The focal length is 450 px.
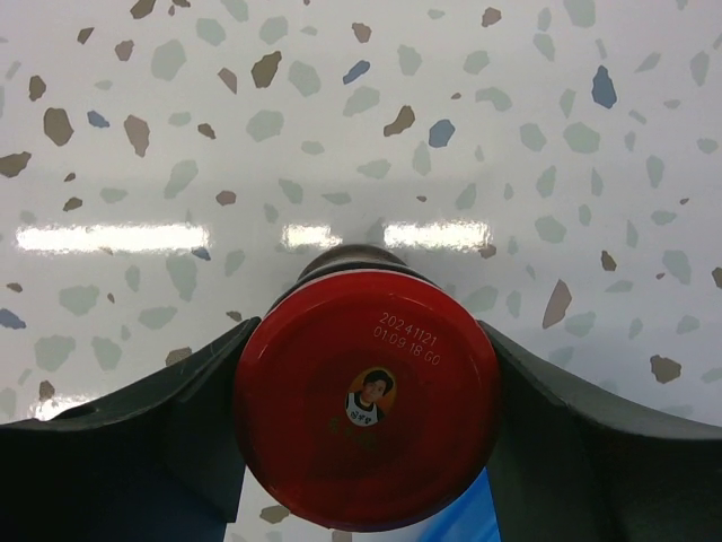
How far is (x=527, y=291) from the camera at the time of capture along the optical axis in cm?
24.1

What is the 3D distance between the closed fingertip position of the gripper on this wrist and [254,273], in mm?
107

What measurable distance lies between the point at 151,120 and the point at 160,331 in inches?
4.35

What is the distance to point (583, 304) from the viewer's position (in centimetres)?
24.3

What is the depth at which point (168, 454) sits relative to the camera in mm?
82

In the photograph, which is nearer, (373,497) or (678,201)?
(373,497)

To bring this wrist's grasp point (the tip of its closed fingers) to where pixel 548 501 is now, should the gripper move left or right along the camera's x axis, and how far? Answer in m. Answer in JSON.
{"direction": "right", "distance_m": 0.034}

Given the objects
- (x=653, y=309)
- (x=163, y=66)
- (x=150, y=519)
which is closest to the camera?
(x=150, y=519)

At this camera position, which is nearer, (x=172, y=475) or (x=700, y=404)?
(x=172, y=475)

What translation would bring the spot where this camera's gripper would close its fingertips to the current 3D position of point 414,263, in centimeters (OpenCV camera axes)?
(2.5, -2.6, 8.9)

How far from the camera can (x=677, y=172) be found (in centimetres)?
23.7

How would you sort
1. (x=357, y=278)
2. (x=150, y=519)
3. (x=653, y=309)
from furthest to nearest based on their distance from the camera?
(x=653, y=309) → (x=357, y=278) → (x=150, y=519)

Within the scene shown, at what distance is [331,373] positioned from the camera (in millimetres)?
106

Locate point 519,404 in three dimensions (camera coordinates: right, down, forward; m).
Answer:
(0.033, 0.028, 0.096)

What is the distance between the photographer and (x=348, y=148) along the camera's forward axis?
0.231m

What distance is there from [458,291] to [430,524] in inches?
5.32

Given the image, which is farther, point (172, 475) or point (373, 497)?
point (373, 497)

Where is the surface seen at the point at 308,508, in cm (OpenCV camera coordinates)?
(-1.5, 5.6, 10.8)

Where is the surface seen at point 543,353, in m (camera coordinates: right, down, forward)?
(0.096, 0.042, 0.246)

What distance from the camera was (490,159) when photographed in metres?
0.233

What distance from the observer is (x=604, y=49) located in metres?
0.229

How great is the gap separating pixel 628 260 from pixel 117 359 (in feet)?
0.931

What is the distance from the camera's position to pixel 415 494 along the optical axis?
109mm

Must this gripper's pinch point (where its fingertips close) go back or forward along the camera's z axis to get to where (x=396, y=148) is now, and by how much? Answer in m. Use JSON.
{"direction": "forward", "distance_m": 0.082}

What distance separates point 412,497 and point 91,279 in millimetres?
209

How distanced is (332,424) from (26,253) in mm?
218

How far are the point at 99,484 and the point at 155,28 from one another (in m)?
0.233
